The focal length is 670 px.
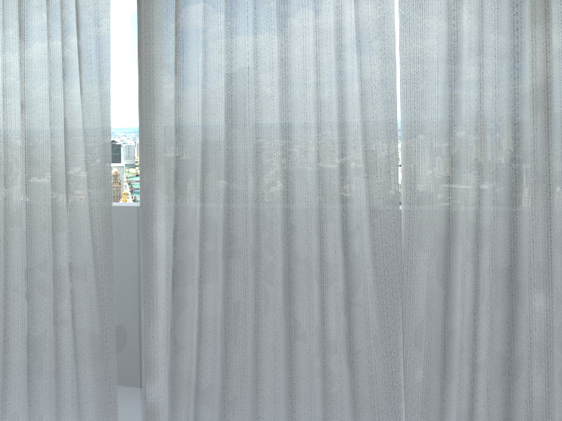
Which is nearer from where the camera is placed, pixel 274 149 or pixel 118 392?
pixel 274 149

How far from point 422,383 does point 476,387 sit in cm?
20

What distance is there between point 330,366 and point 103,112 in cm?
149

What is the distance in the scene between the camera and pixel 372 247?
104 inches

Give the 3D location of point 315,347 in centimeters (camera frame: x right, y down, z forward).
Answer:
(14, 56, 279)

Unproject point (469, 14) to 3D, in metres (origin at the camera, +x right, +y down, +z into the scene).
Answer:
(0.72, -0.75, 2.52)

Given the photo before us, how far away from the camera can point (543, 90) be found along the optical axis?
8.00 ft

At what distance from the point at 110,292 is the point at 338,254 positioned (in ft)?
3.55

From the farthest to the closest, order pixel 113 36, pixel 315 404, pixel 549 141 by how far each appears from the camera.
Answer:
pixel 113 36 → pixel 315 404 → pixel 549 141

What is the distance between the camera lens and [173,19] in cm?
285

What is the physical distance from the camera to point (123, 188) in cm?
313

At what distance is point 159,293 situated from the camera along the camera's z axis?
2.96 metres

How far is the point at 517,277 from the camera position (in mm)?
2495

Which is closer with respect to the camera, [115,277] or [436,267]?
[436,267]

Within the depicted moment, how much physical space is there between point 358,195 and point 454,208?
38cm

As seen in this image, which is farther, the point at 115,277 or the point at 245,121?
the point at 115,277

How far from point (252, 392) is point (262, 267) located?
525 millimetres

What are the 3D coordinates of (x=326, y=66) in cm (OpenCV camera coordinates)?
(18, -58, 267)

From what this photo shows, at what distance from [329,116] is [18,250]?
1.66 metres

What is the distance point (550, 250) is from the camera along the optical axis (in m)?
2.48

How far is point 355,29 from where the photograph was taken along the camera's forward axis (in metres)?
2.58

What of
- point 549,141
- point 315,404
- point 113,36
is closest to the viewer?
point 549,141

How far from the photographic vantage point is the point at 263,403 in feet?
9.35
